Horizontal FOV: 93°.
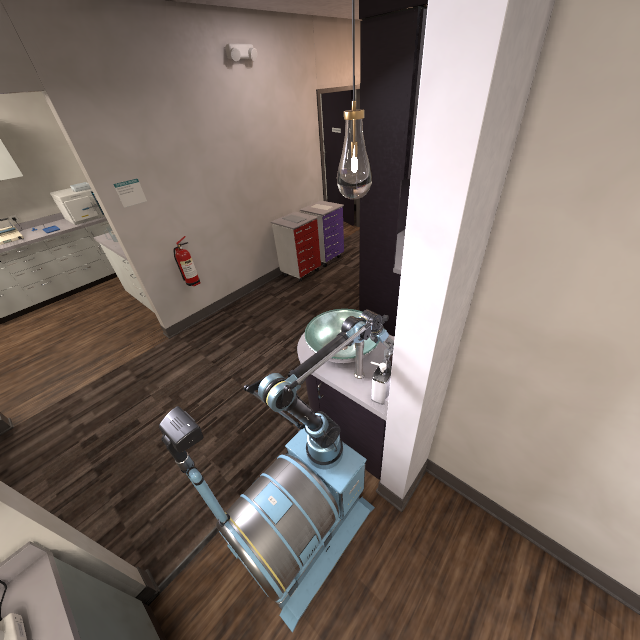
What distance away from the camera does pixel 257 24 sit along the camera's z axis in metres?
3.01

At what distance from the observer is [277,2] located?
2784 mm

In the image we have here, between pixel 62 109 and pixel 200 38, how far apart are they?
53.29 inches

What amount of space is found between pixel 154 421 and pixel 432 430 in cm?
226.7

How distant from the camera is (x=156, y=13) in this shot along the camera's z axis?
2411 millimetres

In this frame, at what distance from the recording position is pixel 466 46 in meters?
0.62

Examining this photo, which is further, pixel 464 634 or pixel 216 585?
pixel 216 585

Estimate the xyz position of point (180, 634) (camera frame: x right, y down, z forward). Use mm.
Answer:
(-722, 1627, 1567)

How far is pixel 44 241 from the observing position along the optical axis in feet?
13.11

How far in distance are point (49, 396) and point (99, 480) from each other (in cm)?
129.5

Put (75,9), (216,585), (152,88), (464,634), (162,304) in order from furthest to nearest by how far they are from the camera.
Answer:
1. (162,304)
2. (152,88)
3. (75,9)
4. (216,585)
5. (464,634)

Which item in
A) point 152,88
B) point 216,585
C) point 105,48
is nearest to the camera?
point 216,585

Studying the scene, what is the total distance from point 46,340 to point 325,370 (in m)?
3.83

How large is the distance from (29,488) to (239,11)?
441.3cm

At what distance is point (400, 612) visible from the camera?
157.0 centimetres

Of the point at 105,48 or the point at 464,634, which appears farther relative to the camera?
the point at 105,48

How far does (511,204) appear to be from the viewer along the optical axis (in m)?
1.00

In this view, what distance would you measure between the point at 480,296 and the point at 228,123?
3164mm

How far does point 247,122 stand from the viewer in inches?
129.64

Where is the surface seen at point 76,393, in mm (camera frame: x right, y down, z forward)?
(-2368, 715, 2946)

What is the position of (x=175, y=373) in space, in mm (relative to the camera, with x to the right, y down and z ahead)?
(-1459, 540, 3059)

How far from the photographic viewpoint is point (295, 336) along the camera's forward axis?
3.37 meters

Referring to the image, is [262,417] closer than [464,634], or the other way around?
[464,634]
